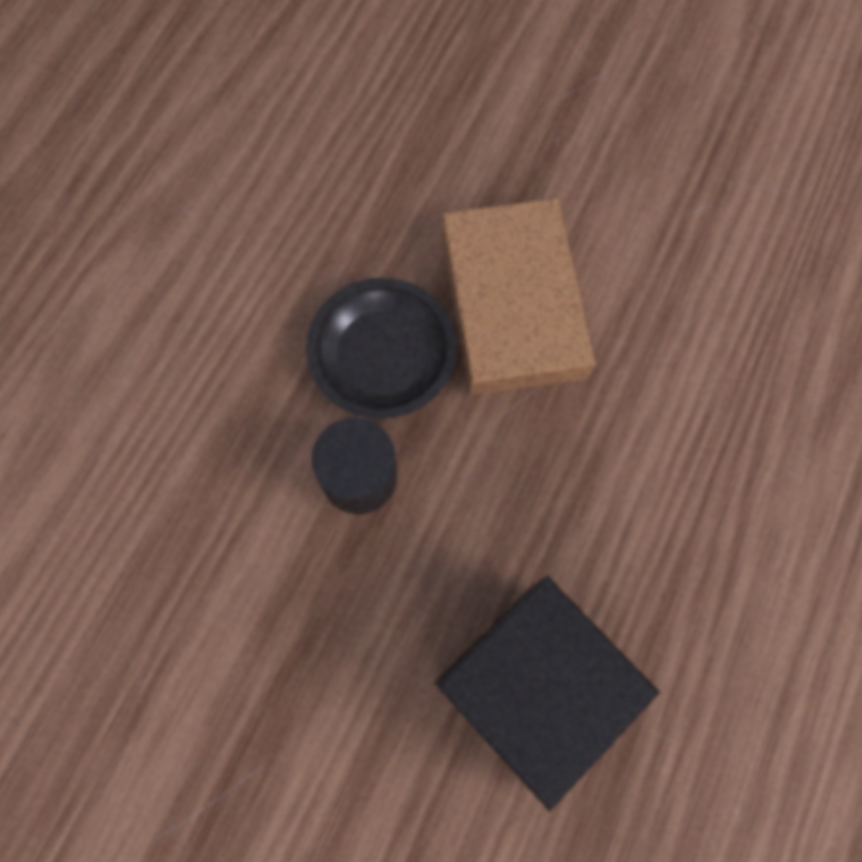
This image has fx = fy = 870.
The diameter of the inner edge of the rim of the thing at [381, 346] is 4.7 cm.
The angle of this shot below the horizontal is 75°.
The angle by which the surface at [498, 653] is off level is 0°.
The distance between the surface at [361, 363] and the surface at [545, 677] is 12.9 cm.
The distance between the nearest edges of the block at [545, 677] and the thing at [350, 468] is 5.4 cm.
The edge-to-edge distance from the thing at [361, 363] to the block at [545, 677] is 7.1 cm.
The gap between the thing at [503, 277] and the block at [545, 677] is 7.0 cm.
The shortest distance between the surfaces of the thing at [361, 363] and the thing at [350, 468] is 0.6 cm.
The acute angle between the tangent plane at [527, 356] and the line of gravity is 90°.
